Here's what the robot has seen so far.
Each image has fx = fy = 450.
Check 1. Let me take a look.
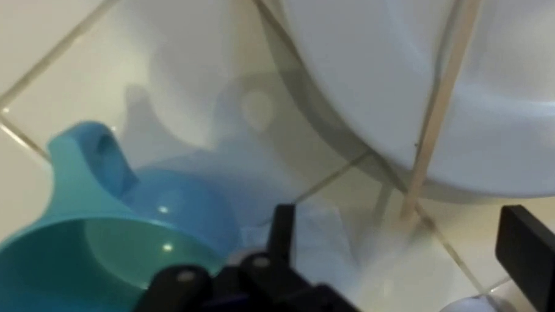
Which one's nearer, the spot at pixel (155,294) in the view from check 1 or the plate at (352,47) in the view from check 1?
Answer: The spot at pixel (155,294) in the view from check 1
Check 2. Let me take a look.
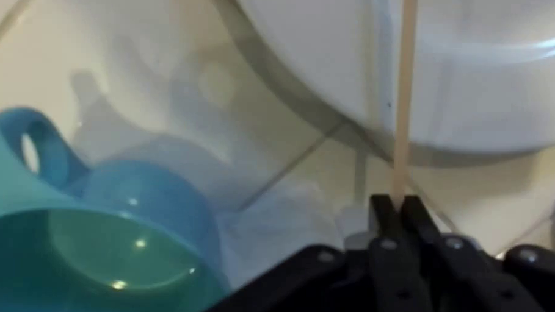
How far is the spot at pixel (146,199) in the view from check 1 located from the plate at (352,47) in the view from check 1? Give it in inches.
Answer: About 3.6 inches
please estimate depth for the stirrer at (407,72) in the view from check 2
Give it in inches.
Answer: About 6.2 inches
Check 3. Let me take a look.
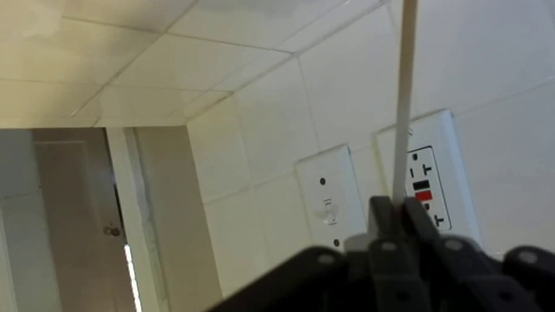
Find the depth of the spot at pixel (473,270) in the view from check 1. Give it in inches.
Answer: About 9.1 inches
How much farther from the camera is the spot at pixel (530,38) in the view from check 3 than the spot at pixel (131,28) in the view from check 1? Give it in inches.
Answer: 4.6 inches
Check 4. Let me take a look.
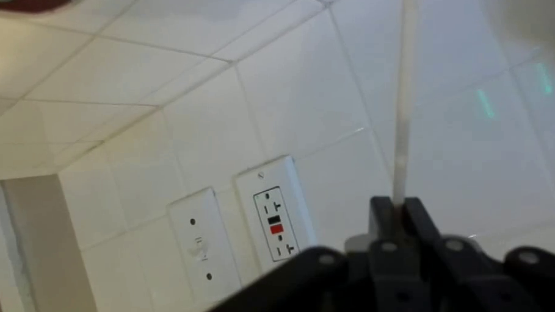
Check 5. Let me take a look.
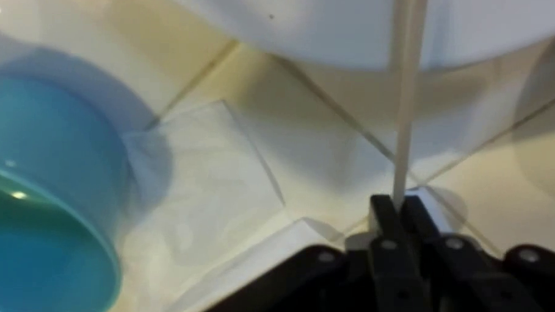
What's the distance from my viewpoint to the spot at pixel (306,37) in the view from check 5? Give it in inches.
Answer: About 5.7 inches
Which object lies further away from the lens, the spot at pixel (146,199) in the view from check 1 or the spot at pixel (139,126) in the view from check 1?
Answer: The spot at pixel (139,126) in the view from check 1
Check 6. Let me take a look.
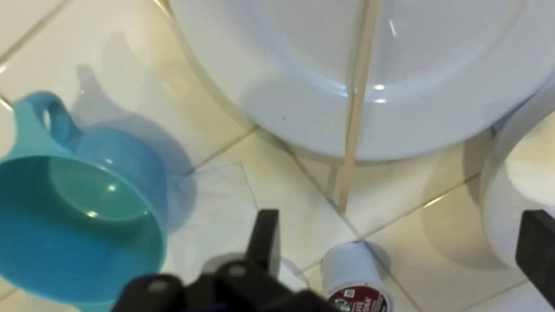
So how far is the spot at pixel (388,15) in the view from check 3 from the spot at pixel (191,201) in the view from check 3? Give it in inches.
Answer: About 15.0 inches
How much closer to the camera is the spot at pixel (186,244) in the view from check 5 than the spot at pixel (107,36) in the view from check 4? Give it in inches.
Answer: 3.9 inches
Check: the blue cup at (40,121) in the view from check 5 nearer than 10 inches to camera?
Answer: Yes
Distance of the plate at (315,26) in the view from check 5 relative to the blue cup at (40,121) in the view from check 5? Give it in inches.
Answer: About 3.8 inches
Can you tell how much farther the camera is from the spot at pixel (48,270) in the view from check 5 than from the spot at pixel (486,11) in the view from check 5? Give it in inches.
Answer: About 2.4 inches
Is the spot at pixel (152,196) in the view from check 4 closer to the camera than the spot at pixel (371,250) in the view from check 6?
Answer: No
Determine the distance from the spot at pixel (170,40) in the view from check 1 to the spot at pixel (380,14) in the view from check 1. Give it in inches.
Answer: About 3.2 inches
